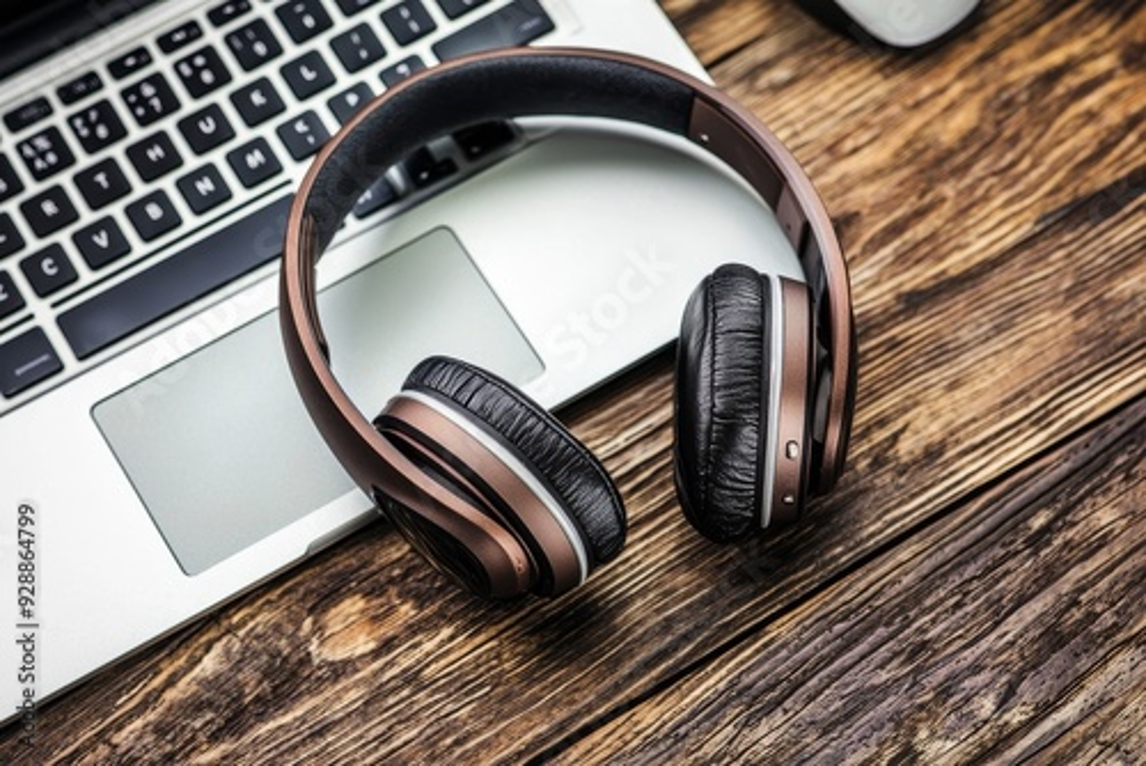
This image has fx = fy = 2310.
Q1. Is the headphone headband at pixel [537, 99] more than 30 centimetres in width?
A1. no

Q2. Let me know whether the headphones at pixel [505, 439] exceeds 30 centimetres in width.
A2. no

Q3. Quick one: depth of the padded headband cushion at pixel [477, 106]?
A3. roughly 71.3 centimetres

